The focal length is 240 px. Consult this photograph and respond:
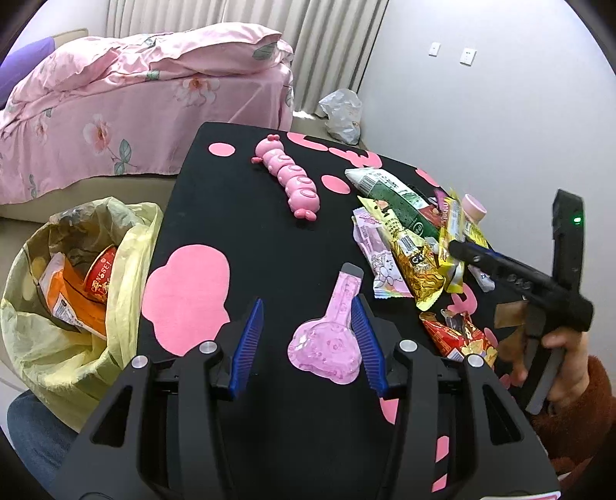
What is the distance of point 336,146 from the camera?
430 mm

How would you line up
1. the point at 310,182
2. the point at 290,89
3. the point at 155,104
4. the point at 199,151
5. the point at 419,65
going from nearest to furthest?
the point at 310,182
the point at 199,151
the point at 155,104
the point at 290,89
the point at 419,65

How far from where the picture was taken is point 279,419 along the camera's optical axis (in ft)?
0.355

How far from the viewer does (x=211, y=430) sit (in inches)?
1.65

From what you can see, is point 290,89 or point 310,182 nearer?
point 310,182

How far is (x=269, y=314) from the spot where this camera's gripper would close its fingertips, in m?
0.037

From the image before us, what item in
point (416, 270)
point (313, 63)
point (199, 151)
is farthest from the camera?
point (313, 63)

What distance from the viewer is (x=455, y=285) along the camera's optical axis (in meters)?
0.199

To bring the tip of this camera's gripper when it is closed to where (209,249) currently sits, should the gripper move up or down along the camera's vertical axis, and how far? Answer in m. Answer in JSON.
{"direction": "up", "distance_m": 0.031}

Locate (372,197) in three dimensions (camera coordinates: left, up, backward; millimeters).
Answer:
(-87, 63, -295)

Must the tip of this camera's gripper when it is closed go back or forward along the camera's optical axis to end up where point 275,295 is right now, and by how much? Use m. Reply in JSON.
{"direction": "forward", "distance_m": 0.037}

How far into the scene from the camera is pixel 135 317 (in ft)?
0.422

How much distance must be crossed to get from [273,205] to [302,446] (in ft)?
0.697

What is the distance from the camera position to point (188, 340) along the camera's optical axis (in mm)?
124

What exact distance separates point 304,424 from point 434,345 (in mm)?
131

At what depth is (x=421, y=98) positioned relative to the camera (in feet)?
3.223

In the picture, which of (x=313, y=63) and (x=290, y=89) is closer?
(x=290, y=89)

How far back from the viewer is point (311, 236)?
0.224 metres

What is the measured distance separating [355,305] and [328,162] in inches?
11.68

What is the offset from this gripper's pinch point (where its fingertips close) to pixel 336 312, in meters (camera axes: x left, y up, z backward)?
(-0.024, -0.015, -0.040)

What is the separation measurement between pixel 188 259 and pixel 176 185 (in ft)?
0.344

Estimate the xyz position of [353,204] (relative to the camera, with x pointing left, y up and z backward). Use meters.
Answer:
(-0.061, 0.052, -0.290)

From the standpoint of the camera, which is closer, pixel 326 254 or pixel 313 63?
pixel 326 254

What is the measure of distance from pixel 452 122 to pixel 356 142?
3.357 feet

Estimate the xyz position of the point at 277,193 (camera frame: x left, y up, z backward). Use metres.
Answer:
(0.030, 0.058, -0.257)

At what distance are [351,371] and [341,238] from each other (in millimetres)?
133

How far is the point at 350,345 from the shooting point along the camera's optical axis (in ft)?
0.501
